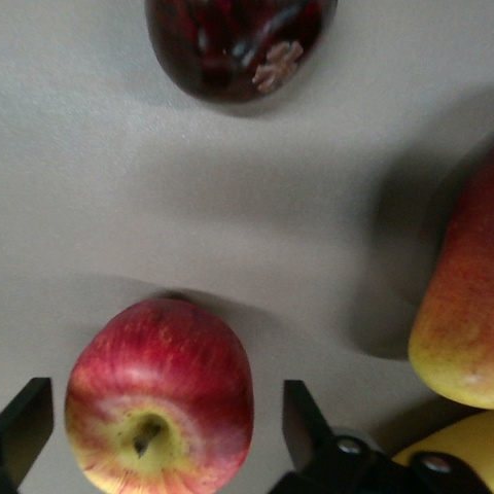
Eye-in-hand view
Input: Seen from the camera, which direction should I sweep my arm to get from the yellow banana at <483, 439> over to the apple at <161, 390>: left or right?
Output: left
Input: If the gripper is at the image centre, which way, left or right, must it move in the image to reach the yellow banana at <483, 439>?
Output: right
Input: Turning the picture 90 degrees clockwise into portrait, which half would hold the apple at <161, 390>, the bottom or top?
Output: top
